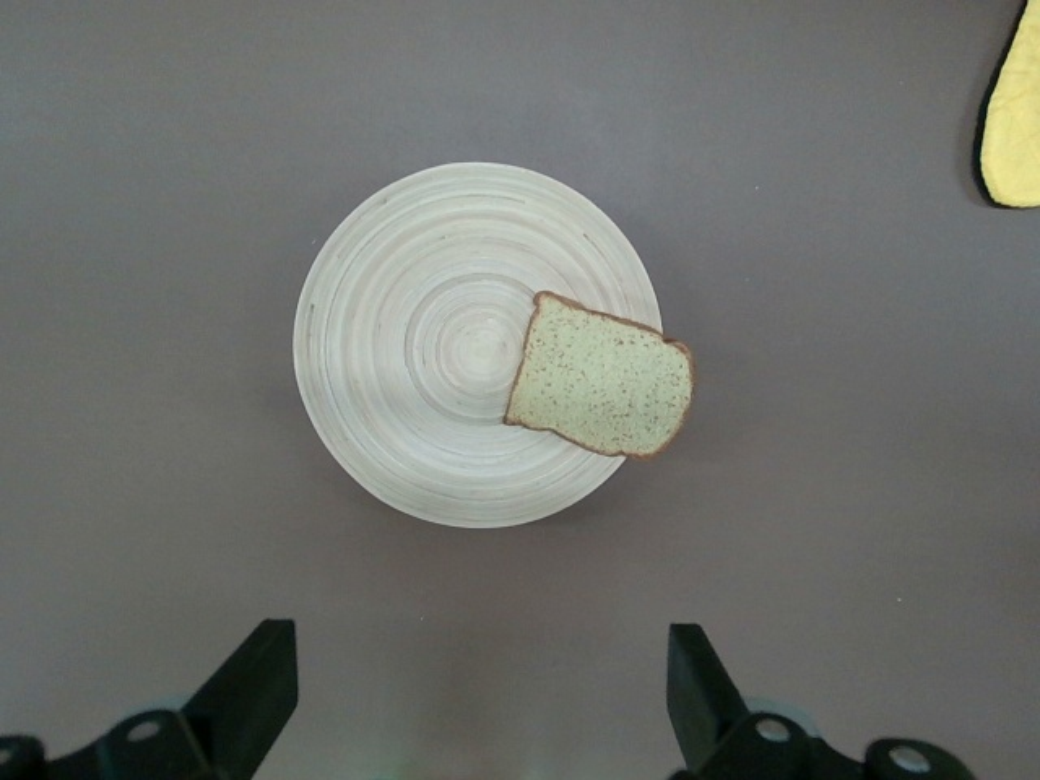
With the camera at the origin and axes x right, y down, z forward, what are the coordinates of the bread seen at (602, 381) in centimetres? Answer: (6.2, -1.3, 50.7)
